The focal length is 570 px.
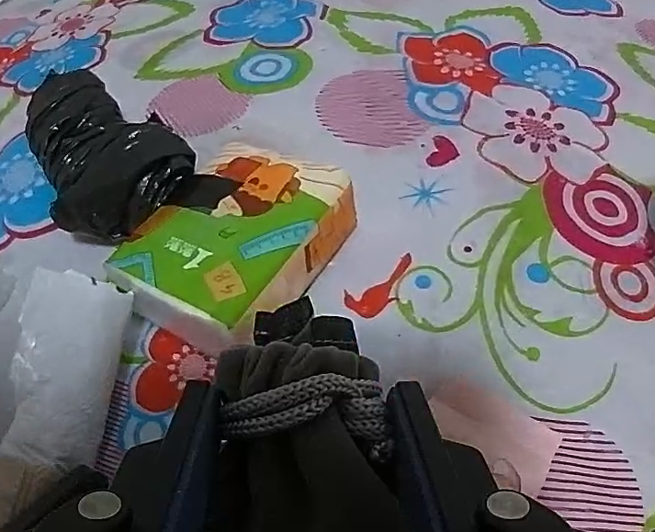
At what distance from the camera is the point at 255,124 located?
25.1 centimetres

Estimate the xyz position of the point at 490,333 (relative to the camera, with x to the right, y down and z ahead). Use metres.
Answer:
(0.052, 0.022, 0.175)

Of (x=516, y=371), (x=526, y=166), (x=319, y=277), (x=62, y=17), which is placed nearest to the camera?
(x=516, y=371)

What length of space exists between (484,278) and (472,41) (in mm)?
171

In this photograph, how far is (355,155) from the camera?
233 millimetres

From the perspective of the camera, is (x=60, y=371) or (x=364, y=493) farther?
(x=60, y=371)

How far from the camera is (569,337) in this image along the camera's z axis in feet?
0.562

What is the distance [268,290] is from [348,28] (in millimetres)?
209

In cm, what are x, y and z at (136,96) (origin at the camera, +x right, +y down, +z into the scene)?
(-9.9, -8.8, 27.4)

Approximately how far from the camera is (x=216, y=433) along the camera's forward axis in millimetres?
107

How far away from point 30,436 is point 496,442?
12.6 cm

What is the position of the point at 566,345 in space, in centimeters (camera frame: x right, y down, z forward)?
(7.7, 2.6, 17.0)

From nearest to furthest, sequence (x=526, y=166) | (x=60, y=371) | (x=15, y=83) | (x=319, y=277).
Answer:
1. (x=60, y=371)
2. (x=319, y=277)
3. (x=526, y=166)
4. (x=15, y=83)

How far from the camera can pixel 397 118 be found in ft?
0.815

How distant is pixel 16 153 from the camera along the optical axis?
0.815 feet

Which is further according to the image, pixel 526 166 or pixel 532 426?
pixel 526 166

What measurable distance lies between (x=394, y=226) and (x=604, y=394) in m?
0.095

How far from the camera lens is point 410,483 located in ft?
0.306

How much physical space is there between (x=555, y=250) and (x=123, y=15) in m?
0.321

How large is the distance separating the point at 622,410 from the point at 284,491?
110 mm

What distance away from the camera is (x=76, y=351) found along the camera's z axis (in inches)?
5.86

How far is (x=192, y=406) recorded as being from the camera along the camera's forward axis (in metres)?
0.105
